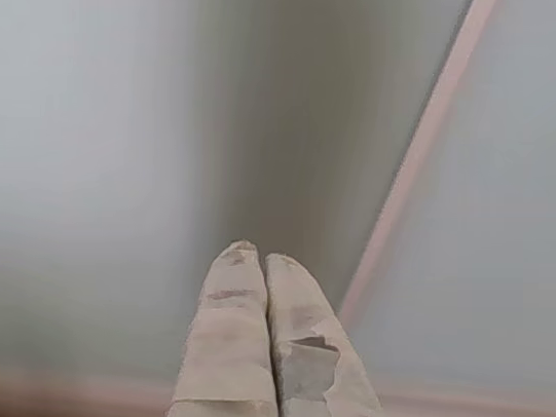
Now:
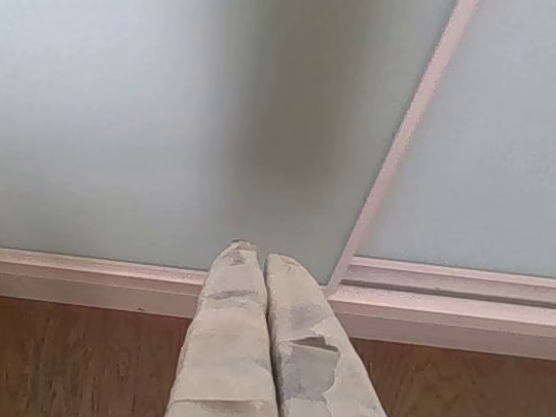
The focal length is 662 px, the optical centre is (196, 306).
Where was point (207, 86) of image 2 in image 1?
[192, 226]
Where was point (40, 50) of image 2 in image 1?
[28, 192]
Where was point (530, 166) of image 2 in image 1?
[513, 301]
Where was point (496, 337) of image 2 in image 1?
out of view
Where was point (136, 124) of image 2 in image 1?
[121, 258]
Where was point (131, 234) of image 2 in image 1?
[115, 356]
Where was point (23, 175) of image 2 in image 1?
[7, 300]
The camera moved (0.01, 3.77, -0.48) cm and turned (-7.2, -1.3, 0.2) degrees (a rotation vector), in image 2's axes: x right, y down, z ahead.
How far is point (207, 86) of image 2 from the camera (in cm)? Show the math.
In image 1: (192, 226)
Lens distortion: small
With the camera's turn undone = (192, 226) rotated by (7.2, 1.3, -0.2) degrees = (207, 140)
Parallax in y = 140 - 86 = 54 px
Pixels from centre = 140 - 306 = -166 px
Depth = (focal length × move down - pixels from centre × move ahead) / parallax = (662 × 3.77 - (-166) × (-0.48)) / 54 = (2495.74 - 79.68) / 54 = 2416.06 / 54 = 44.7 cm
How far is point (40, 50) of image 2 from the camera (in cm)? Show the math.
In image 1: (28, 192)
Lens distortion: small
With the camera's turn undone = (28, 192) rotated by (7.2, 1.3, -0.2) degrees = (39, 105)
Parallax in y = 105 - 50 = 55 px
Pixels from centre = 105 - 306 = -201 px
Depth = (focal length × move down - pixels from centre × move ahead) / parallax = (662 × 3.77 - (-201) × (-0.48)) / 55 = (2495.74 - 96.48) / 55 = 2399.26 / 55 = 43.6 cm
